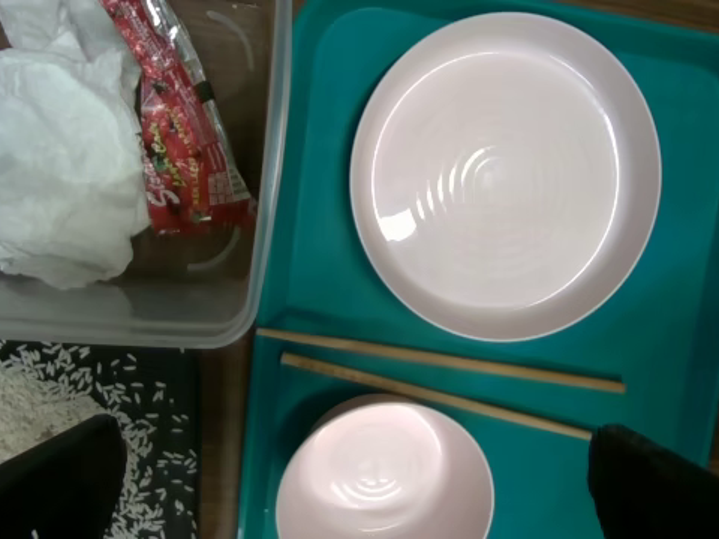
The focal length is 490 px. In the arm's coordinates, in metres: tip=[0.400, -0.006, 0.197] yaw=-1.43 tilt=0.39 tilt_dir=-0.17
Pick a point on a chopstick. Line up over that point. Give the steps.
Chopstick: at (346, 345)
Where the gripper would land: (315, 298)
Gap right in the picture: about 0.019 m
Gap up in the picture: about -0.028 m
Picture right, in the arm's axes = (cos(yaw), sin(yaw)) = (cos(-1.43), sin(-1.43)) = (0.140, -0.990)
Picture up, in the arm's axes = (-sin(yaw), cos(yaw)) = (0.990, 0.140)
Move = gap right * picture right + gap up * picture up = 0.019 * (0.140, -0.990) + (-0.028) * (0.990, 0.140) = (-0.025, -0.023) m
Target = tip + move = (0.400, -0.006) + (-0.025, -0.023) = (0.375, -0.029) m
Length of the move = sqrt((-0.025)^2 + (-0.023)^2) = 0.034 m
Already lined up (within 0.02 m)? 0.034 >= 0.02, so no
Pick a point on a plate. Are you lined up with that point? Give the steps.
Plate: at (505, 151)
Where the gripper would land: (315, 298)
Gap right in the picture: about 0.115 m
Gap up in the picture: about 0.091 m
Picture right, in the arm's axes = (cos(yaw), sin(yaw)) = (cos(-1.43), sin(-1.43)) = (0.140, -0.990)
Picture up, in the arm's axes = (-sin(yaw), cos(yaw)) = (0.990, 0.140)
Move = gap right * picture right + gap up * picture up = 0.115 * (0.140, -0.990) + 0.091 * (0.990, 0.140) = (0.106, -0.101) m
Target = tip + move = (0.400, -0.006) + (0.106, -0.101) = (0.506, -0.107) m
Length of the move = sqrt(0.106^2 + (-0.101)^2) = 0.146 m
Lined up (within 0.02 m)? 0.146 >= 0.02, so no
